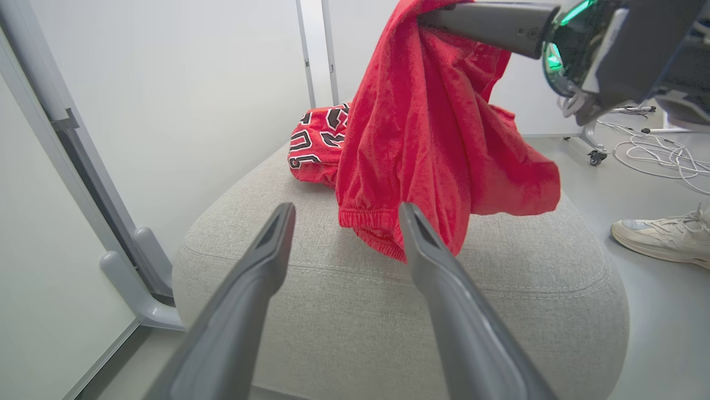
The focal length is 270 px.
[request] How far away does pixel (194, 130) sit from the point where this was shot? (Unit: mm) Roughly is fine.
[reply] ~694 mm
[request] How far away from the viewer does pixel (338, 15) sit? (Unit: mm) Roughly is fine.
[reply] ~1359 mm
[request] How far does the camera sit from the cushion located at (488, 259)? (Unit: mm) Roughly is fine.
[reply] ~257 mm
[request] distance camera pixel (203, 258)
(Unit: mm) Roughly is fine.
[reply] ~329 mm
